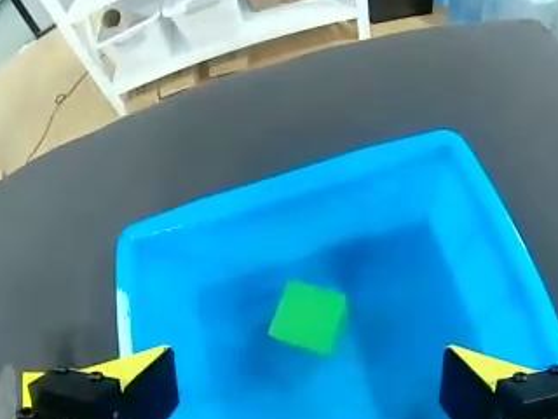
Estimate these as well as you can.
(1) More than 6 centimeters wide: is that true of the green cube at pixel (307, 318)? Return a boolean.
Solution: false
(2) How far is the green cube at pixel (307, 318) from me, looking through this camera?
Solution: 16.6 centimeters
